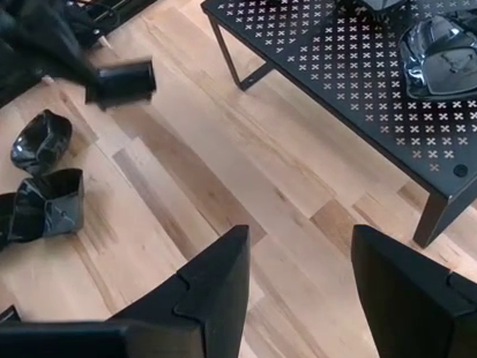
Tell me whether the black perforated stand at 452,141 is left or right of the end effector. -> right
Distance from the jaw tips to the black perforated stand at 452,141 along the approach axis? A rough figure will do. -> 18 centimeters
